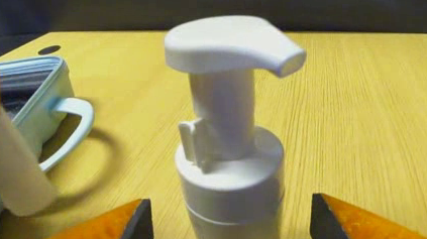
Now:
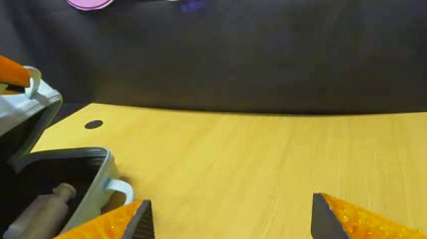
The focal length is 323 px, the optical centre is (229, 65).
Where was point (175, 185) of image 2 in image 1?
[149, 105]
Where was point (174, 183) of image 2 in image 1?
[148, 103]
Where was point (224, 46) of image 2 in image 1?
out of view
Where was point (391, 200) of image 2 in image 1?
out of view
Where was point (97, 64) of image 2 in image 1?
out of view
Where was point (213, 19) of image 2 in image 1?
out of view
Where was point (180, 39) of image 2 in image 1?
out of view
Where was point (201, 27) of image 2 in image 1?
out of view
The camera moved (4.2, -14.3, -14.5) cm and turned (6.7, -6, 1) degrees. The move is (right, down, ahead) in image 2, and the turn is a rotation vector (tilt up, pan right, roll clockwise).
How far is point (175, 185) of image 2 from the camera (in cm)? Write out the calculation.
In image 1: (149, 105)
Lens distortion: too large to triangulate
Depth by eye ≈ 56.8 cm
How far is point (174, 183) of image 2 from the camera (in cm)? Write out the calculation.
In image 1: (148, 103)
Lens distortion: too large to triangulate
Depth by eye ≈ 57.5 cm
